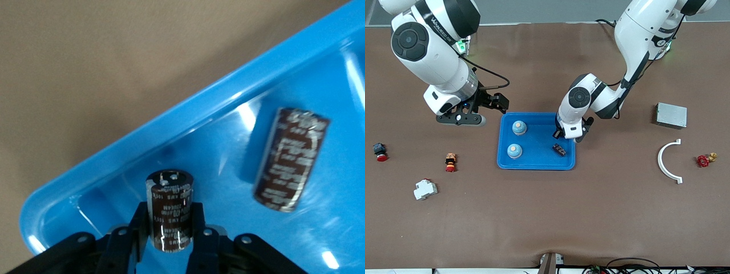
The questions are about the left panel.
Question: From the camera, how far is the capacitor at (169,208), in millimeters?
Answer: Roughly 131 mm from the viewpoint.

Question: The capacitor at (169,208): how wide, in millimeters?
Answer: I'd put it at 26 mm.

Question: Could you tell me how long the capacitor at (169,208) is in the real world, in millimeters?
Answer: Approximately 52 mm.

